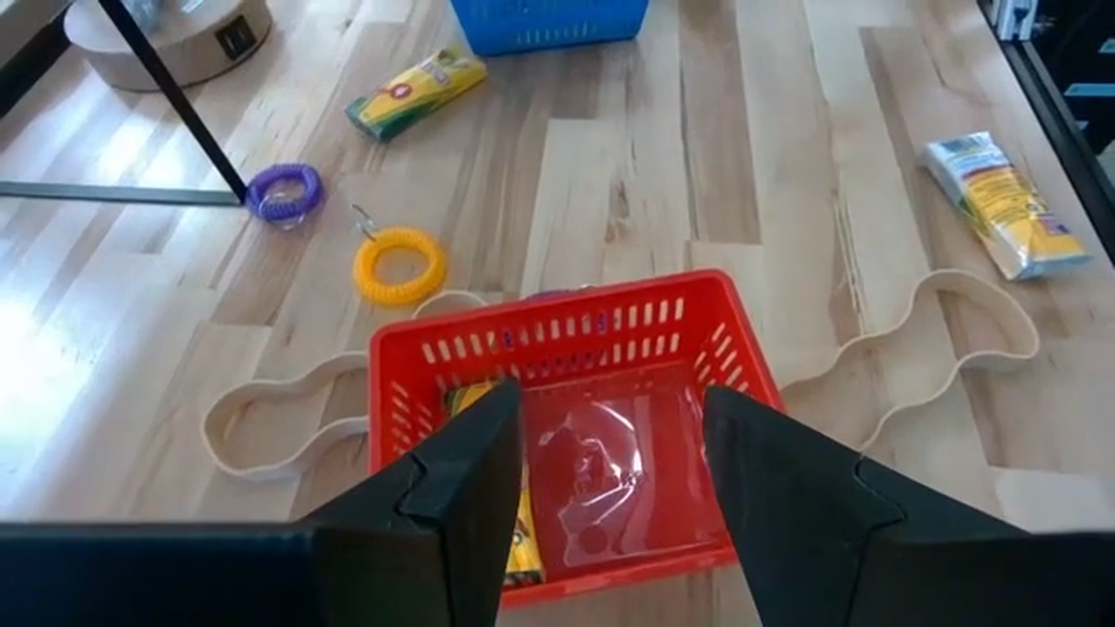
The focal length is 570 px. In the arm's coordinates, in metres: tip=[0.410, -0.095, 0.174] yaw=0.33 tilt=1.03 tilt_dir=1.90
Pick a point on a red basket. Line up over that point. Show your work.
Red basket: at (575, 443)
Where the gripper would land: (590, 575)
Error right in the picture ~ -0.003 m
Error up in the picture ~ 0.065 m
Picture right, in the arm's axes = (cos(yaw), sin(yaw)) = (cos(0.33), sin(0.33)) = (0.946, 0.324)
Picture up, in the arm's axes = (-sin(yaw), cos(yaw)) = (-0.324, 0.946)
Move = error right * picture right + error up * picture up = -0.003 * (0.946, 0.324) + 0.065 * (-0.324, 0.946) = (-0.024, 0.061) m
Target = tip + move = (0.410, -0.095) + (-0.024, 0.061) = (0.386, -0.034) m
Distance to move = sqrt((-0.024)**2 + 0.061**2) = 0.066 m
Already lined up (within 0.02 m)? 0.066 >= 0.02, so no
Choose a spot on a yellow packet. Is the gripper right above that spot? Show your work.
Yellow packet: at (525, 554)
Where the gripper would land: (590, 575)
Error right in the picture ~ -0.022 m
Error up in the picture ~ 0.006 m
Picture right, in the arm's axes = (cos(yaw), sin(yaw)) = (cos(0.33), sin(0.33)) = (0.946, 0.324)
Picture up, in the arm's axes = (-sin(yaw), cos(yaw)) = (-0.324, 0.946)
Move = error right * picture right + error up * picture up = -0.022 * (0.946, 0.324) + 0.006 * (-0.324, 0.946) = (-0.023, -0.001) m
Target = tip + move = (0.410, -0.095) + (-0.023, -0.001) = (0.387, -0.096) m
Distance to move = sqrt((-0.023)**2 + (-0.001)**2) = 0.023 m
Lined up (within 0.02 m)? 0.023 >= 0.02, so no
